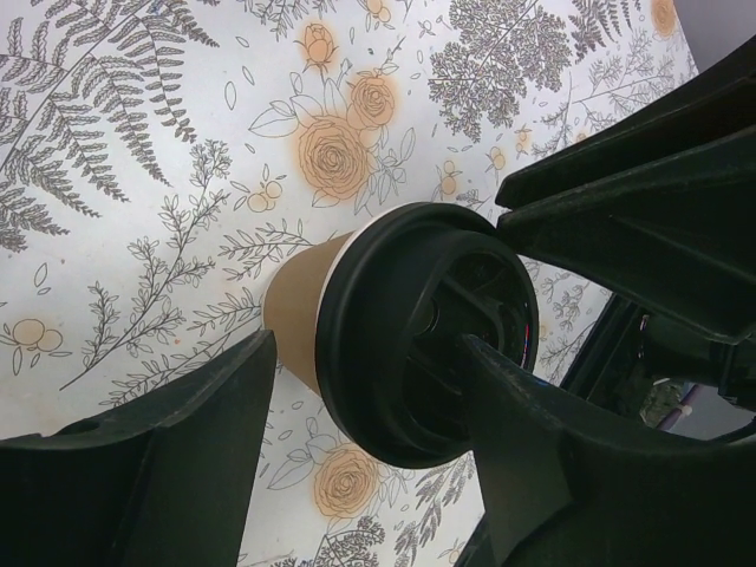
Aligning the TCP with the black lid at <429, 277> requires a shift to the right.
